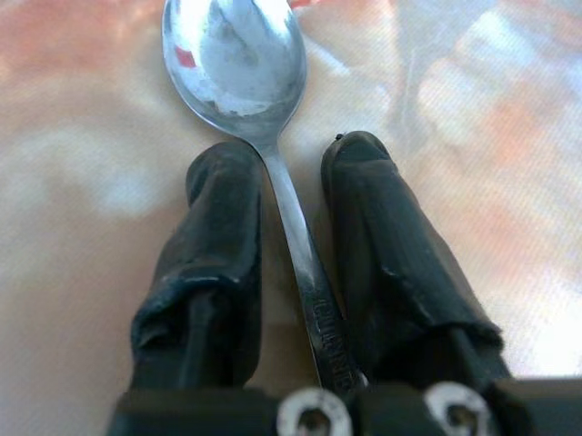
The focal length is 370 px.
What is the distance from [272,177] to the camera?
0.100 m

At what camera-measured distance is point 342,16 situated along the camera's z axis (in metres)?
0.127

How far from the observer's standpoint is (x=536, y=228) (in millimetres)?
94

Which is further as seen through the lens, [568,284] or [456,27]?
[456,27]

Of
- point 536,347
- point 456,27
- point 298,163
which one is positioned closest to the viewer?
point 536,347

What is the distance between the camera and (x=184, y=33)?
0.372 ft

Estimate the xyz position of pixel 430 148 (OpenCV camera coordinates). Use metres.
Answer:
(0.041, -0.019, 0.104)

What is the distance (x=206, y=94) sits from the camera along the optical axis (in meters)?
0.111

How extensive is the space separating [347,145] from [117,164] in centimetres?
6.4

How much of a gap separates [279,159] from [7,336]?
7.7 centimetres

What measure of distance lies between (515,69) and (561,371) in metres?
0.093

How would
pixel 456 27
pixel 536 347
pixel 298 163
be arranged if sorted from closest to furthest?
pixel 536 347
pixel 298 163
pixel 456 27

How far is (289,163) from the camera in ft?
0.339

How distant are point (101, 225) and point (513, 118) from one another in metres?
0.122

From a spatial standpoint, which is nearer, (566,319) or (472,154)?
(566,319)

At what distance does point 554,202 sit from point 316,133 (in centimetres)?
6.8

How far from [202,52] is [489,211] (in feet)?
0.316

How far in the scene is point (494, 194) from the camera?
0.098 m

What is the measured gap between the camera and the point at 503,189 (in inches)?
3.89

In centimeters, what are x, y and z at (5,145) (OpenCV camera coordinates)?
(-8.1, -1.9, 10.3)

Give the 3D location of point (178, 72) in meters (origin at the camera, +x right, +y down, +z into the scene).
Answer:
(-0.035, -0.044, 0.115)

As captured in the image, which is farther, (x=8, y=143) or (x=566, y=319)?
(x=8, y=143)

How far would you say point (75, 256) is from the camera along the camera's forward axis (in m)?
0.088
